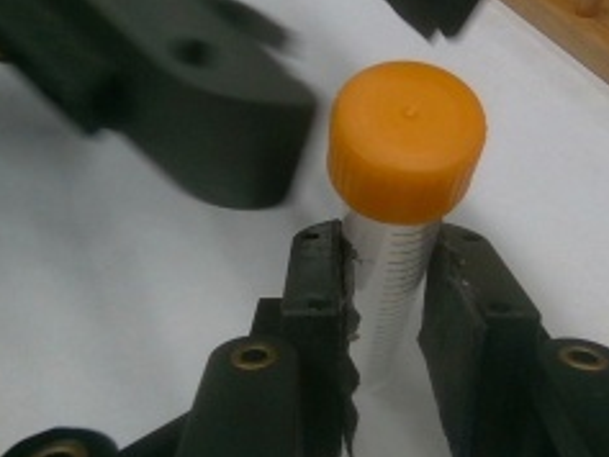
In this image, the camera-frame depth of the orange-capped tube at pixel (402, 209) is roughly 6.4 cm.
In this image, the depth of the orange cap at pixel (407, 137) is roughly 5.9 cm.
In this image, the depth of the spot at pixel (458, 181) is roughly 6.2 cm.
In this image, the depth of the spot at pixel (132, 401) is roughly 19.5 cm.
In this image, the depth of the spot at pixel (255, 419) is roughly 5.9 cm.
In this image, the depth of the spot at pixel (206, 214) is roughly 23.6 cm.
